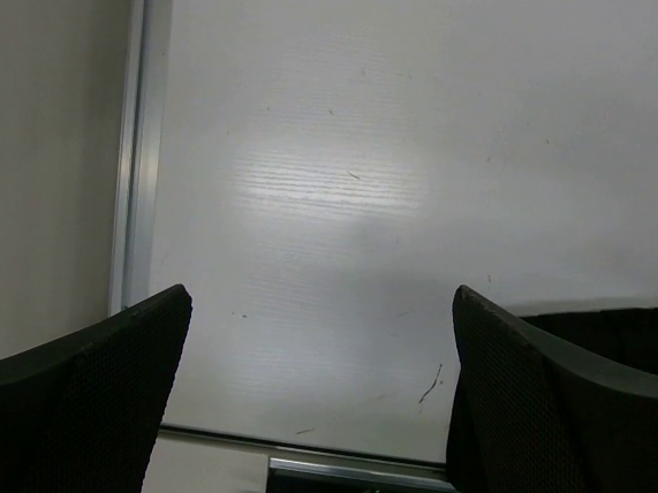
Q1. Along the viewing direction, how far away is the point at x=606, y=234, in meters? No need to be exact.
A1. Its depth is about 0.38m.

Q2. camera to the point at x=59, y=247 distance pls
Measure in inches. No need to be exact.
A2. It's roughly 16in from the lens.

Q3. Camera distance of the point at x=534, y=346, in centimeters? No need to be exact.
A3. Its depth is about 9cm.

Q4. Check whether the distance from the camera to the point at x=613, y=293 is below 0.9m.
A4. yes

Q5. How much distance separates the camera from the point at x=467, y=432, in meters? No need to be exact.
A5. It's 0.39m away.

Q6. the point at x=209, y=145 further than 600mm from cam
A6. no

